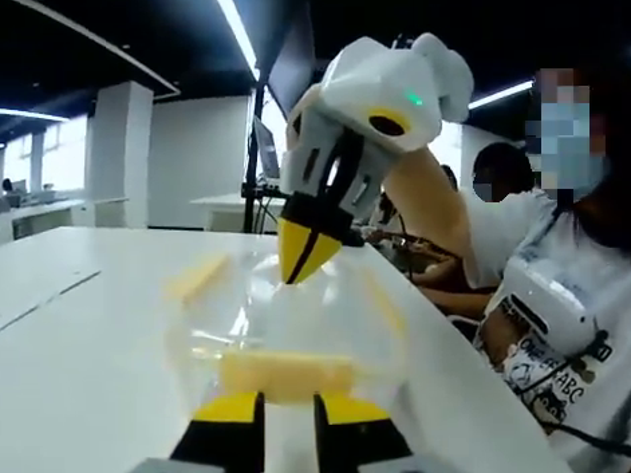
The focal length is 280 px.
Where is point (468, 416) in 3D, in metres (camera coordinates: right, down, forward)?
(0.127, 0.137, 0.168)

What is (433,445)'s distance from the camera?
5.58 inches

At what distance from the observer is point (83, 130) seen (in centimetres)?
401.0

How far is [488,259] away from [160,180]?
5558mm

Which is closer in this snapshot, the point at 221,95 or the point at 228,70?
the point at 228,70

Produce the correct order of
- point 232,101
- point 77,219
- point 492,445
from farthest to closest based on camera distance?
1. point 232,101
2. point 77,219
3. point 492,445

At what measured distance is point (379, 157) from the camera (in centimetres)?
21.0

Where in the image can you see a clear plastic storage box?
[279, 330]

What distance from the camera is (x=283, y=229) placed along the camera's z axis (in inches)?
8.17

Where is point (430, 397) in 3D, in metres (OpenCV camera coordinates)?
(0.100, 0.130, 0.195)

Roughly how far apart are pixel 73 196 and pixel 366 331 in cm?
622.6

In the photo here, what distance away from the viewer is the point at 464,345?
0.925 feet

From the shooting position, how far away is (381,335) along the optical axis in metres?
0.301

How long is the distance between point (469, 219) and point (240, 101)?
525.0cm

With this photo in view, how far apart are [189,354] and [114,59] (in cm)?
436.5

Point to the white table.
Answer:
[24,398]

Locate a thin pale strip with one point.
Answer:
[38,307]

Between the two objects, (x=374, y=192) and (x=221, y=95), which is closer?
(x=374, y=192)

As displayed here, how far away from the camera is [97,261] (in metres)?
0.450

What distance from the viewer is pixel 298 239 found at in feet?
0.687
